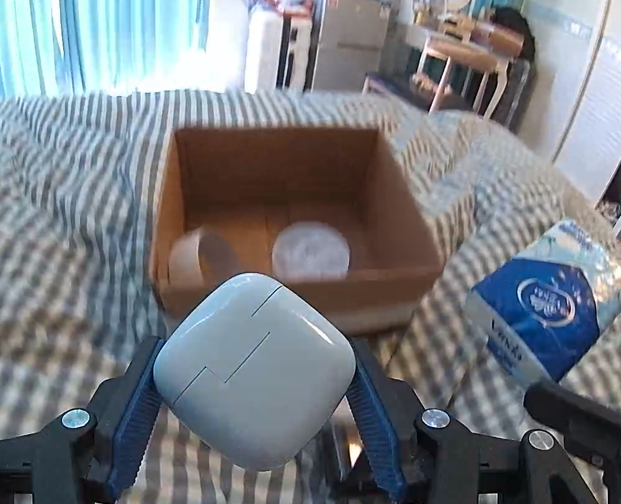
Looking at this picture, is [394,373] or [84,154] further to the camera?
[84,154]

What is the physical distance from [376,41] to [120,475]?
7.320ft

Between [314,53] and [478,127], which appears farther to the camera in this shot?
[314,53]

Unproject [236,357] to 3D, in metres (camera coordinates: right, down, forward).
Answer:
(-0.018, 0.026, 0.091)

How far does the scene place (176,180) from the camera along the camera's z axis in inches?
13.59

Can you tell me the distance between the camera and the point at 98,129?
51.0cm

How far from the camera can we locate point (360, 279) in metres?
0.265

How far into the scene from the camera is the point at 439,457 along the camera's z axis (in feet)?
0.225

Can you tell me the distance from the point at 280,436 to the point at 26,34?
1.928m

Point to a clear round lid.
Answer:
(311,252)

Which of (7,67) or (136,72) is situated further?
(136,72)

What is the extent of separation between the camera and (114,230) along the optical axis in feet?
1.201

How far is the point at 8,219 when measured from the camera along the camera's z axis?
0.290 metres

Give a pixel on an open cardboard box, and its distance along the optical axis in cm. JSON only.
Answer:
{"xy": [294, 178], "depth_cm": 42.1}

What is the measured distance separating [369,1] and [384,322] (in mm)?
1990

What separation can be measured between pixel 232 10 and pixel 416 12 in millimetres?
1104

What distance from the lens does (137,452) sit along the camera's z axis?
0.250 feet

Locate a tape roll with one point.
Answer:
[201, 255]

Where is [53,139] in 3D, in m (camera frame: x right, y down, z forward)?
(-0.392, -0.177, 0.473)

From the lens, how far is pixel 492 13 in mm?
2143
